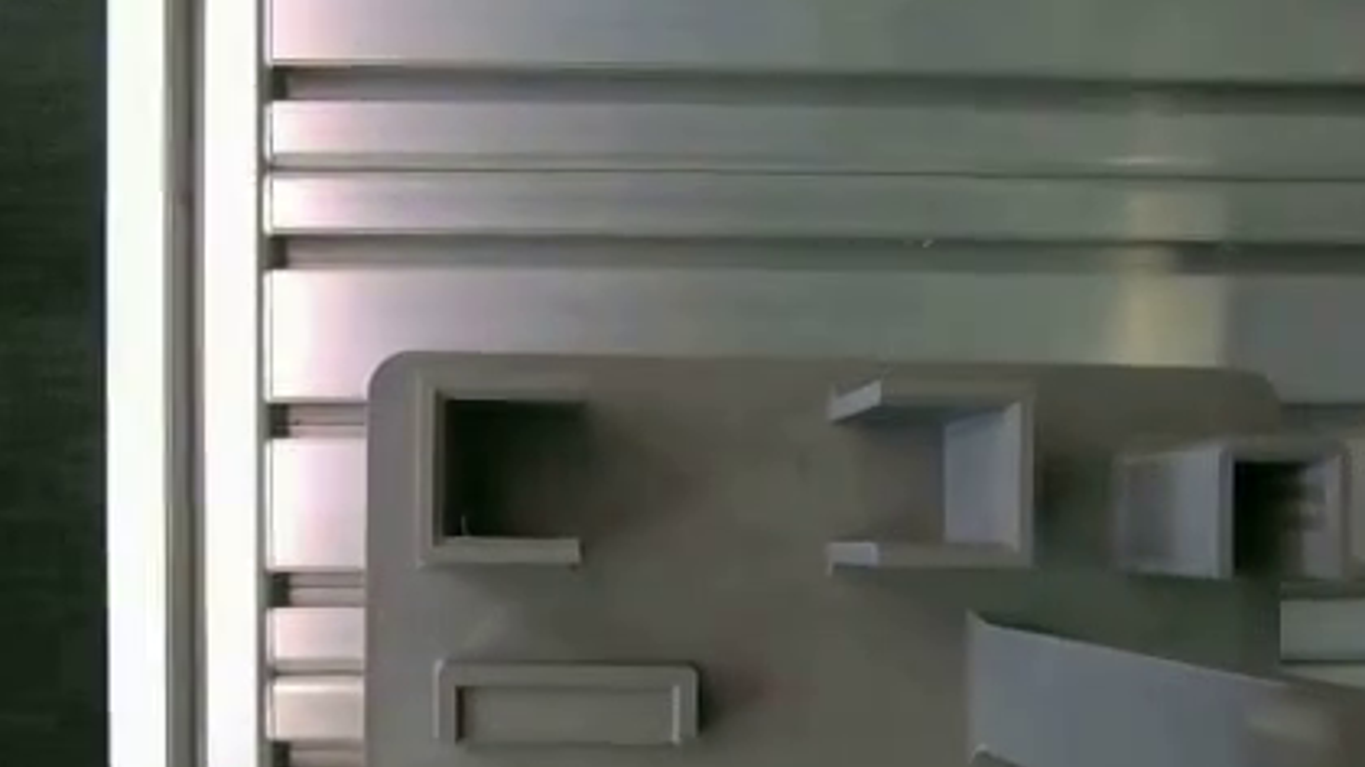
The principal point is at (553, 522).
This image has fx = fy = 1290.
> With axes x right, y down, z forward, give the vector in cm that goes from the camera to the shallow rectangular pocket.
[0.3, 4.1, 29.2]
